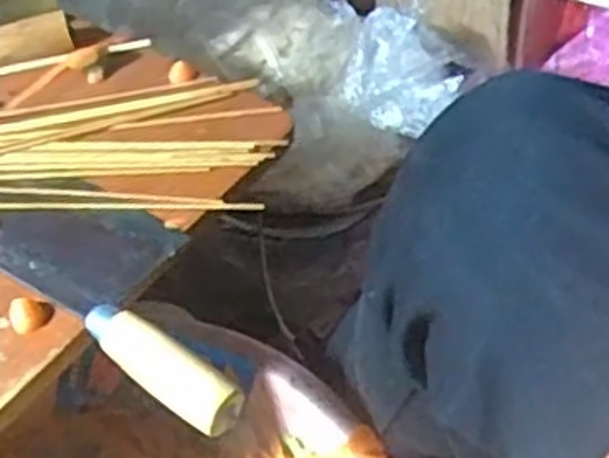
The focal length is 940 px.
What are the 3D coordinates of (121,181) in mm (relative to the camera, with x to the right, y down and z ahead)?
(-121, -32, 618)

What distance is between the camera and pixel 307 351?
73.7 cm

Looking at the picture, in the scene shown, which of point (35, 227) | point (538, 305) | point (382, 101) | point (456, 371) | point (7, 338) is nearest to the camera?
point (538, 305)

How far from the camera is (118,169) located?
0.628 m

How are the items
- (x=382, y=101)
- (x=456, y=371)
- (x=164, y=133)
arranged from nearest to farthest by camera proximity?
(x=456, y=371) → (x=164, y=133) → (x=382, y=101)

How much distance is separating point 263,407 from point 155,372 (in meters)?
0.171

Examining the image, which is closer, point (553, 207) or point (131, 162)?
point (553, 207)

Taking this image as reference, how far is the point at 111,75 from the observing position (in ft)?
2.280

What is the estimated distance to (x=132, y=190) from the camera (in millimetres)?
613

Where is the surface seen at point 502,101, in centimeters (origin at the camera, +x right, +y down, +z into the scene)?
(8.1, -5.3, 39.7)

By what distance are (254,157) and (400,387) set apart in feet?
0.685

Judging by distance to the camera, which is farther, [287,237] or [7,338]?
[287,237]

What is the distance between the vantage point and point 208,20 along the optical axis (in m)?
0.897

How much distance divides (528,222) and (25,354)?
0.297 metres

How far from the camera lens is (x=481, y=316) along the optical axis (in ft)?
1.221

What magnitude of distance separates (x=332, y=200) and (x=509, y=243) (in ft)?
1.590

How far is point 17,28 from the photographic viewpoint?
2.190ft

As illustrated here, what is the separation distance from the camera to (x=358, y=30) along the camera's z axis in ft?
2.975

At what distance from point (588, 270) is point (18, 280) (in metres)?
0.341

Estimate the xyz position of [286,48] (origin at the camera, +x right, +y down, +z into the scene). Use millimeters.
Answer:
(-17, -171, 891)

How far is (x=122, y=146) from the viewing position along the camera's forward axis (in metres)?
0.644

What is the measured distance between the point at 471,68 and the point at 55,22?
0.398 metres

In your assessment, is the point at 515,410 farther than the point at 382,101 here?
No
